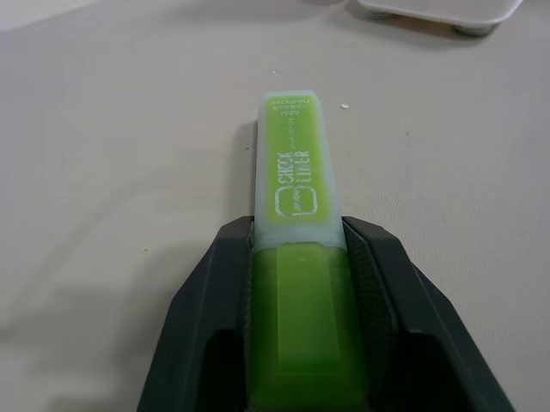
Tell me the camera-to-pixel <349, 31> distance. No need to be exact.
roughly 21 centimeters
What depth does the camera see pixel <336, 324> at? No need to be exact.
roughly 7 centimeters
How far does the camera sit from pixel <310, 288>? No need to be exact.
roughly 8 centimeters
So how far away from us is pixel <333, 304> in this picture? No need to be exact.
roughly 8 centimeters
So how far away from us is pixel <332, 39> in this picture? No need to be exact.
roughly 21 centimeters
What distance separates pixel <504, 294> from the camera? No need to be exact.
roughly 9 centimeters
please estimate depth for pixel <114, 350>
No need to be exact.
roughly 9 centimeters
